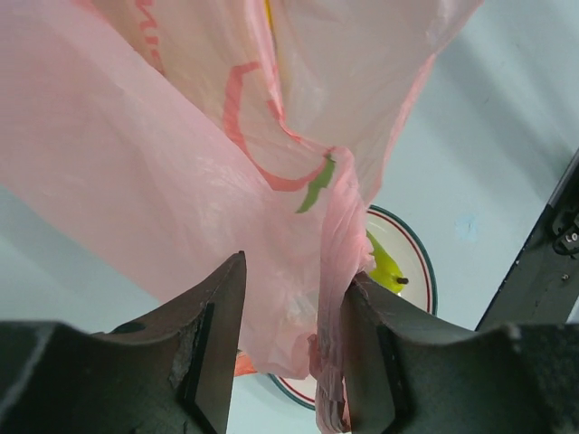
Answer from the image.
Which has the larger distance to the camera, the point at [32, 183] or the point at [421, 185]? Answer in a sentence.

Depth comparison of the point at [32, 183] and the point at [421, 185]: the farther is the point at [421, 185].

From this vantage point, how far off is the point at [216, 345]? Answer in a sentence.

Measured from the camera, the point at [216, 345] is 95 mm away.

what depth is the point at [374, 106] at
Tell me briefly.

The point at [374, 106] is at a depth of 318 mm.

How far apart, point to point, are the point at [520, 123] and the point at [32, 183]? Answer in a sentence.

A string stretched from the point at [520, 123] to the point at [32, 183] would measure 544 mm.

Depth reading at the point at [111, 306]? Answer in a sentence.

Relative to the camera, the point at [111, 306] sits at a depth of 287 mm.

